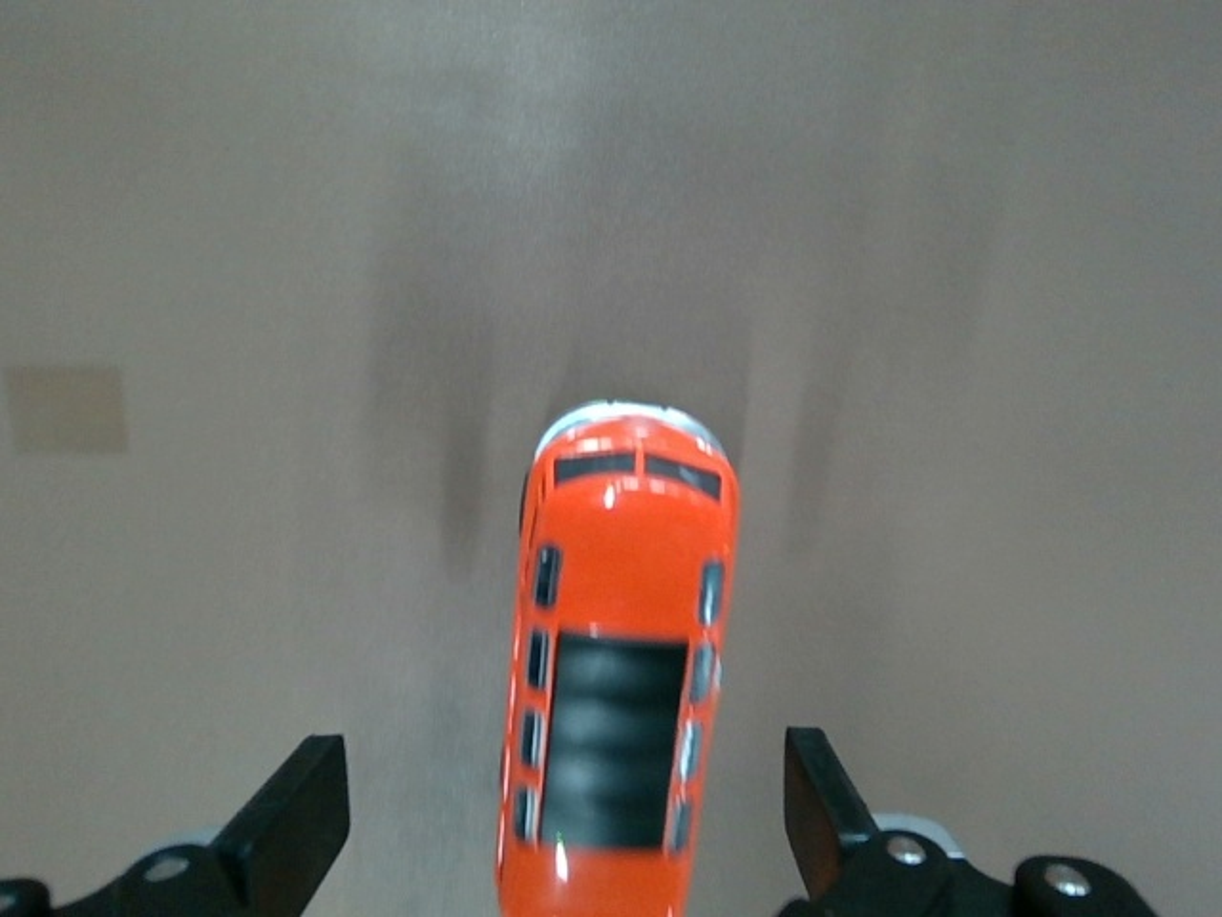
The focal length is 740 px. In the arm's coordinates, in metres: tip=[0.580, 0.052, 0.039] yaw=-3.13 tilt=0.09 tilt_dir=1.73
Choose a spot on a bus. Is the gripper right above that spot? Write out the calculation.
Bus: pixel (613, 667)
Going straight down, the gripper lands at: (570, 746)
Offset right in the picture: about 0.010 m
Offset up in the picture: about 0.023 m
Picture right, in the arm's axes = (cos(yaw), sin(yaw)) = (cos(-3.13), sin(-3.13)) = (-1.000, -0.012)
Picture up, in the arm's axes = (-sin(yaw), cos(yaw)) = (0.012, -1.000)
Move = offset right * picture right + offset up * picture up = 0.010 * (-1.000, -0.012) + 0.023 * (0.012, -1.000) = (-0.010, -0.023) m
Goal = tip + move = (0.580, 0.052) + (-0.010, -0.023) = (0.570, 0.029) m
Length of the move = sqrt((-0.010)^2 + (-0.023)^2) = 0.025 m
Lined up (within 0.02 m)? 0.025 >= 0.02, so no
